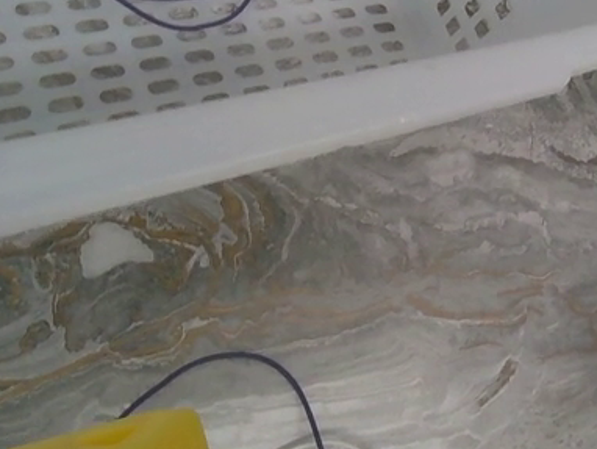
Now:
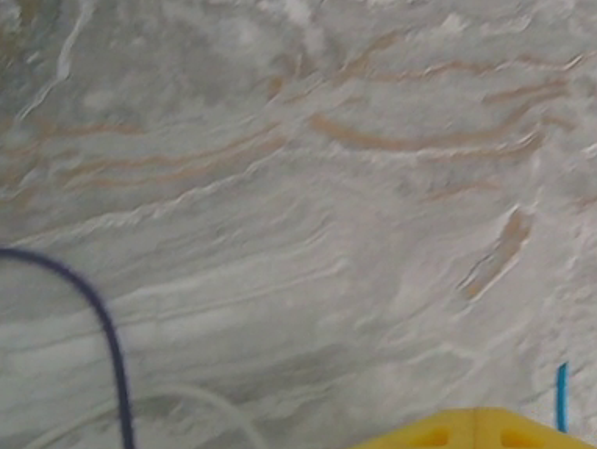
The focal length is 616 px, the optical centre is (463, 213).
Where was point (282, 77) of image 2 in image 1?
[395, 270]
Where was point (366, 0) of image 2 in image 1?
[441, 228]
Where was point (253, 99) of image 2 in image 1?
[380, 281]
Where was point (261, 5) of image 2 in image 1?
[387, 227]
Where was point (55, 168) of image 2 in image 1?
[278, 311]
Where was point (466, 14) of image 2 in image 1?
[492, 242]
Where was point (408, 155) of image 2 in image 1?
[456, 322]
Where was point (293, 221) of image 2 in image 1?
[395, 353]
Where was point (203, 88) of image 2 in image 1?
[355, 273]
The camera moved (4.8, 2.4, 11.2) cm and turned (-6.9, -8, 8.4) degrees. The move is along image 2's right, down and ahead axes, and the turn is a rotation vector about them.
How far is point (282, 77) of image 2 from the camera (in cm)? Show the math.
Same point in image 1: (395, 270)
Lens distortion: small
Corrected for the turn = (395, 270) rotated by (6.9, 8, -8.4) degrees = (485, 199)
Disparity in x = 485 - 282 = 203 px
Pixels from centre = 485 - 463 = 22 px
Depth = (focal length * move right - pixels from centre * move ahead) / disparity = (616 * 4.8 - 22 * 11.2) / 203 = (2956.8 - 246.4) / 203 = 2710.4 / 203 = 13.4 cm
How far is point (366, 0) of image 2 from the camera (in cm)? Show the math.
Same point in image 1: (441, 228)
Lens distortion: small
Corrected for the turn = (441, 228) rotated by (6.9, 8, -8.4) degrees = (524, 150)
Disparity in x = 524 - 366 = 158 px
Pixels from centre = 524 - 463 = 61 px
Depth = (focal length * move right - pixels from centre * move ahead) / disparity = (616 * 4.8 - 61 * 11.2) / 158 = (2956.8 - 683.2) / 158 = 2273.6 / 158 = 14.4 cm
